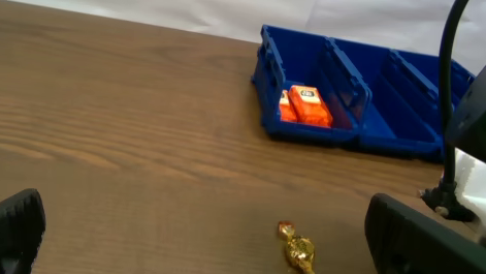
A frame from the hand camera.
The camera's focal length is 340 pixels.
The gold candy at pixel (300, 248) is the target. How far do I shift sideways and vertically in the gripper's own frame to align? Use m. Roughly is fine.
Right 0.07 m and down 0.16 m
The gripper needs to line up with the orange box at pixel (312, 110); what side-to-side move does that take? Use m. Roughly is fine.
Right 0.12 m
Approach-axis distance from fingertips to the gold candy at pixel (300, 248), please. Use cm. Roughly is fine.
11 cm
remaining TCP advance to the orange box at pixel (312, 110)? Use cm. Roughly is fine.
29 cm
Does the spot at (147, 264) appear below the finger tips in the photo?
Yes
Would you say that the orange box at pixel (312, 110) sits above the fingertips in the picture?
Yes
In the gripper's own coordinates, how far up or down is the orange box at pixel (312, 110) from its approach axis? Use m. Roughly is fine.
Down 0.13 m
